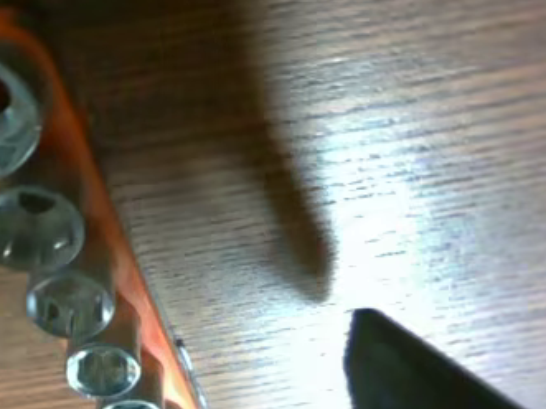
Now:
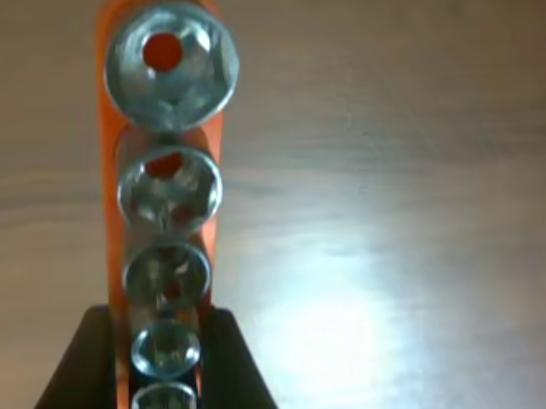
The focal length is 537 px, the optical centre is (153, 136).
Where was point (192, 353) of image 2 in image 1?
on the gripper
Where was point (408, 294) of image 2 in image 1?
[528, 276]
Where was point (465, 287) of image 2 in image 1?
out of view
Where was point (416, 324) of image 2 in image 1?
[540, 341]
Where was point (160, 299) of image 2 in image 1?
moved
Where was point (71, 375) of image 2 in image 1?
on the gripper
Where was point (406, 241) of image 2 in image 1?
[541, 143]
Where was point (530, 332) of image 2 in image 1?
out of view
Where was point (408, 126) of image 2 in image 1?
out of view
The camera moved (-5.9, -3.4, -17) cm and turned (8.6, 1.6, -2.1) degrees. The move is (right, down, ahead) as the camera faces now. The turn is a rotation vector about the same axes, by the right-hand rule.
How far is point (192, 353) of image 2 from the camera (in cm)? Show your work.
Match in image 1: it moves with the camera, so can't triangulate
Depth ≈ 7.6 cm
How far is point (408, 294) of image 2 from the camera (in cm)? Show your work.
Match in image 1: (528, 276)
Lens distortion: small
Without the rotation = (528, 276) rotated by (-8.6, -1.6, 2.1) degrees = (519, 377)
Disparity in x = 519 - 408 = 111 px
Pixels from centre = 519 - 153 = 366 px
Depth = (focal length · move right - pixels from centre · move ahead) / disparity = (537 · (-5.9) - 366 · (-17)) / 111 = (-3168.3 - (-6222)) / 111 = 3053.7 / 111 = 27.5 cm
